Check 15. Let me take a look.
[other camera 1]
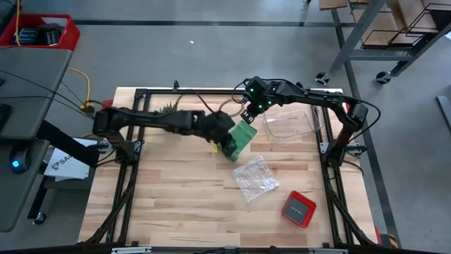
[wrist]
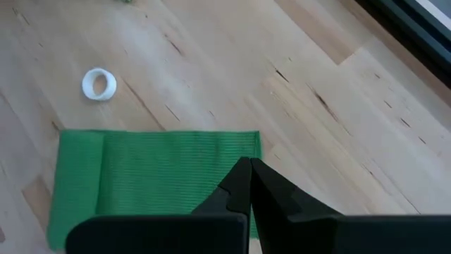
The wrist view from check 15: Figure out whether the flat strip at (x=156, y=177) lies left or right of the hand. The lateral correction needed for the flat strip at (x=156, y=177) is to the left.
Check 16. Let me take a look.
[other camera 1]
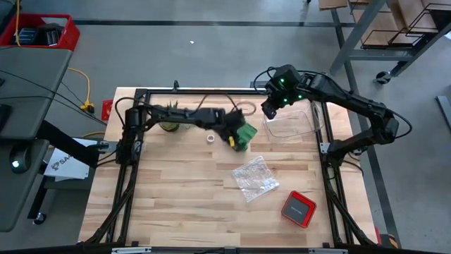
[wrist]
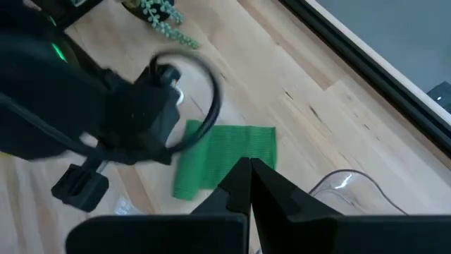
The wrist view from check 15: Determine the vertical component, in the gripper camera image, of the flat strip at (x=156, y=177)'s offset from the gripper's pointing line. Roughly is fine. The up/down move of the end effector in its own frame that lines it up with the flat strip at (x=156, y=177) is 3 inches down.
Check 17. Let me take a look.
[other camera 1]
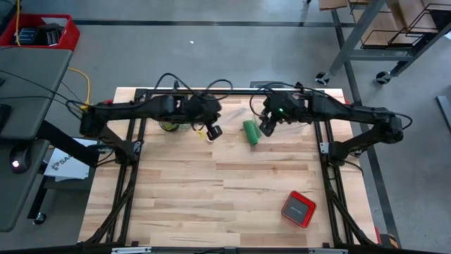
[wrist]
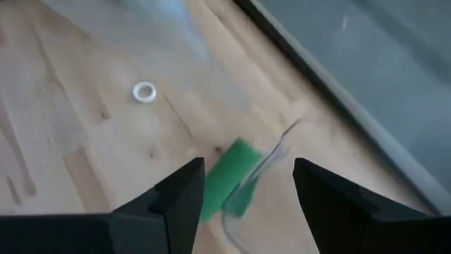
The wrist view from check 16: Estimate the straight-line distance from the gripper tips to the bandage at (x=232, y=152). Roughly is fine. The gap between the jaw tips and the bandage at (x=232, y=152) is about 10 inches.
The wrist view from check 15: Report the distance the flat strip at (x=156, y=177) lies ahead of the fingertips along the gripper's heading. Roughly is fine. Ignoring sideways offset, the flat strip at (x=156, y=177) is ahead of the fingertips along the approach axis by 4 inches.
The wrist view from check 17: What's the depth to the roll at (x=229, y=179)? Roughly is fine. From the look of it, the roll at (x=229, y=179) is 12 inches from the camera.
